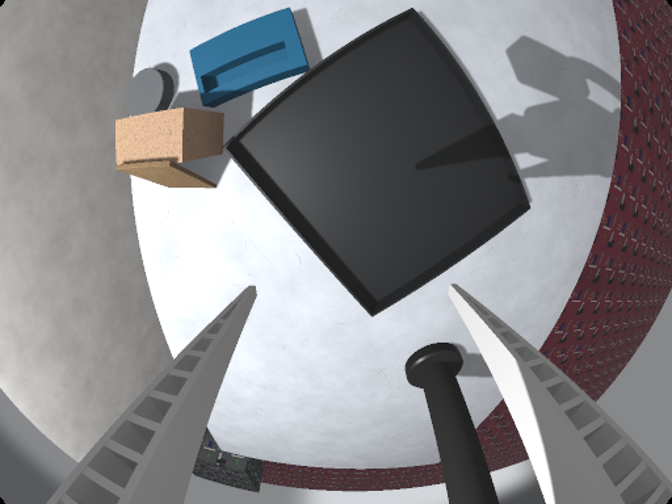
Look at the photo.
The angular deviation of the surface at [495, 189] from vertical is 90 deg.
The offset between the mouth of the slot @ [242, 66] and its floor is 0.018 metres.
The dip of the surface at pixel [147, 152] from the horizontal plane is 0 deg.
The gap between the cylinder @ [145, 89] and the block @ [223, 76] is 0.039 metres.
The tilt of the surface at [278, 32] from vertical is 90 deg.
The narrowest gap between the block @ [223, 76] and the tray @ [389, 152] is 0.005 metres.
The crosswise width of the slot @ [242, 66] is 0.020 metres.
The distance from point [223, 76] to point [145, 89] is 0.092 metres.
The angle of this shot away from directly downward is 25 deg.
